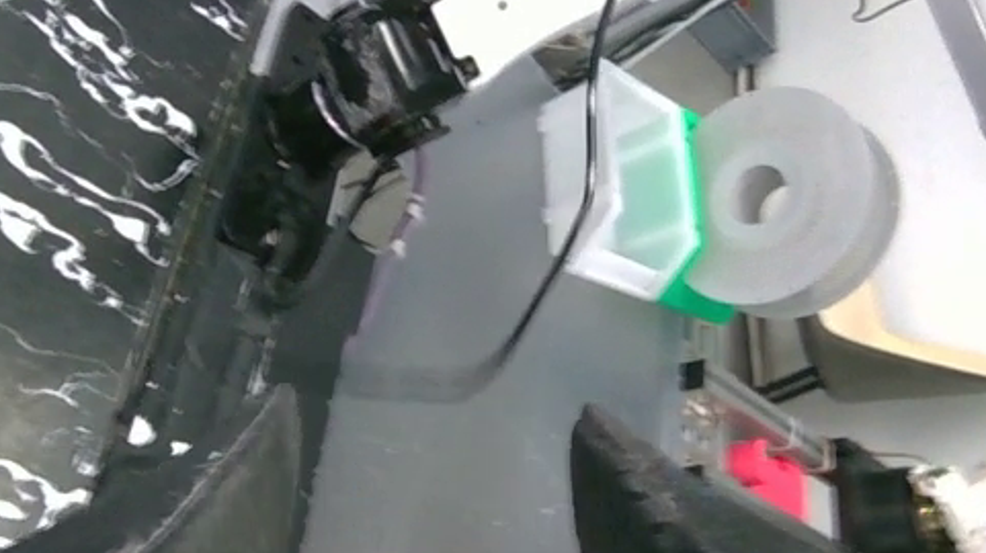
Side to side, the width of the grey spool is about 6 inches.
